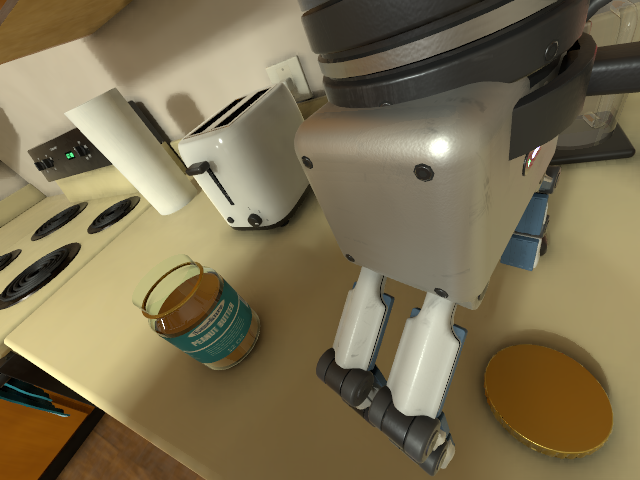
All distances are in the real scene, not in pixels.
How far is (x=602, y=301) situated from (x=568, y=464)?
0.425ft

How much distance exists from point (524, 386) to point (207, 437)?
27.6 centimetres

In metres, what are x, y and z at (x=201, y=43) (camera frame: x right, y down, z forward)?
(-0.265, -0.439, 0.613)

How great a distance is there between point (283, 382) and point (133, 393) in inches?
8.12

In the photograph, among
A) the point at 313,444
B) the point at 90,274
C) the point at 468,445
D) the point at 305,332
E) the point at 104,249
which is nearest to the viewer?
the point at 468,445

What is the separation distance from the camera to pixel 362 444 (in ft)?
0.71

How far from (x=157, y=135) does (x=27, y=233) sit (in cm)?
83.6

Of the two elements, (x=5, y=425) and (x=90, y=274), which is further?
(x=5, y=425)

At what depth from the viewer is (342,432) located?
0.23m

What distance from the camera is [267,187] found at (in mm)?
427

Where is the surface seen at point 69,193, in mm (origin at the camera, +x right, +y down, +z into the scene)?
(-1099, -204, 1203)

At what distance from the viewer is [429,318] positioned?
91 millimetres

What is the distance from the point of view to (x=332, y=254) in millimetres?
381

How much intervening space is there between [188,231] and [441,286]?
2.009 feet

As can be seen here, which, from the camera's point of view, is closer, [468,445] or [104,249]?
[468,445]

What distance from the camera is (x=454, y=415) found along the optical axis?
0.21 metres

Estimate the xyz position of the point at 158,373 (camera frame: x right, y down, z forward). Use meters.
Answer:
(-0.203, 0.167, 0.344)

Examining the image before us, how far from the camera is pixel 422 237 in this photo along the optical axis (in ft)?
0.23

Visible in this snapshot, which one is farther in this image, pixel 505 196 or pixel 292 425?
pixel 292 425

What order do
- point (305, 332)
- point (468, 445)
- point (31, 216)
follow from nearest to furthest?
point (468, 445), point (305, 332), point (31, 216)

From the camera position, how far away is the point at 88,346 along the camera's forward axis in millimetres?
437

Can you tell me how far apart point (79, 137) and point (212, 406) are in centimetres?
104.9

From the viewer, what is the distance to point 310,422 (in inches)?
9.47
